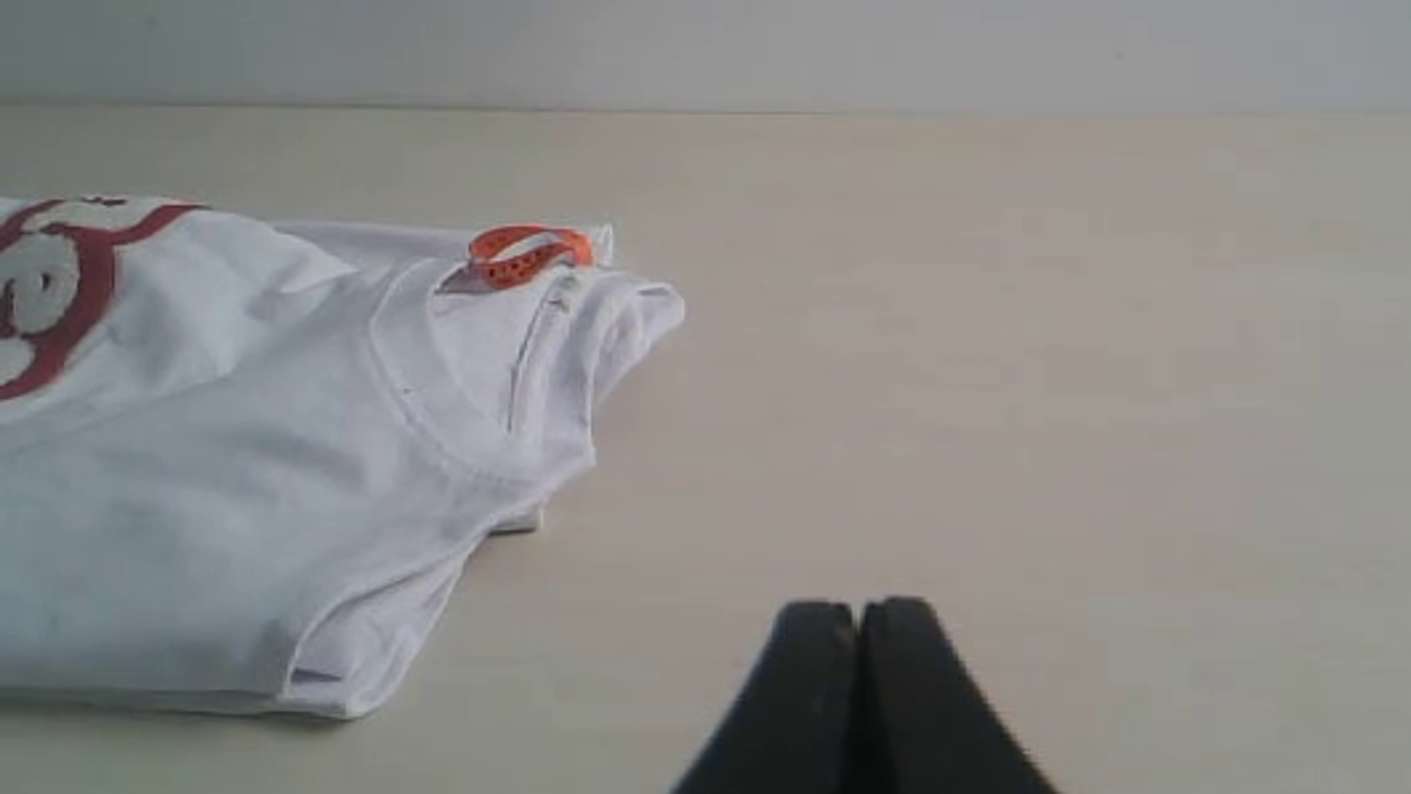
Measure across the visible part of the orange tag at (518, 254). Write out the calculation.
Real span ≈ 4.5 cm
Opposite edges: (471, 266), (587, 237)
Apparent span = √((587 − 471)² + (266 − 237)²) = 120 px
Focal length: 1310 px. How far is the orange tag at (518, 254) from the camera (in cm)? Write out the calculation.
Distance = focal length × real span ÷ apparent span = 1310 × 4.5 ÷ 120 = 49.1 cm
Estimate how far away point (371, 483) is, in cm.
38.7
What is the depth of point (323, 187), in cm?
61.2
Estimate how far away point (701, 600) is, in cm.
39.0
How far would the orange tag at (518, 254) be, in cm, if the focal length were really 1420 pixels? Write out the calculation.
Distance = focal length × real span ÷ apparent span = 1420 × 4.5 ÷ 120 = 53.2 cm
